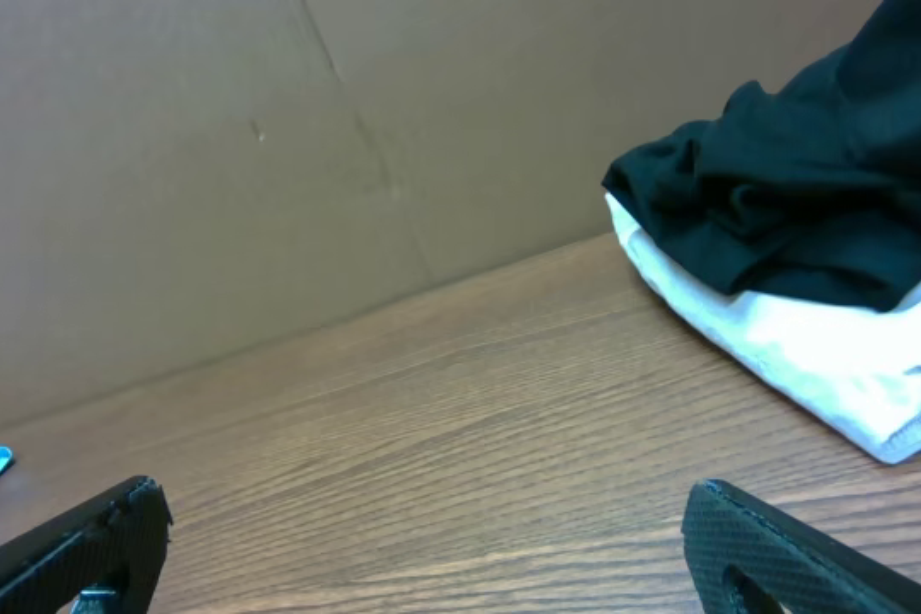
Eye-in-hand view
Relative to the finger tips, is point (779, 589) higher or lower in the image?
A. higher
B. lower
B
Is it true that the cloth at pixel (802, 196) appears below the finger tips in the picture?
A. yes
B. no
B
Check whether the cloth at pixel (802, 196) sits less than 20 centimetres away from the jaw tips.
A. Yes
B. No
B
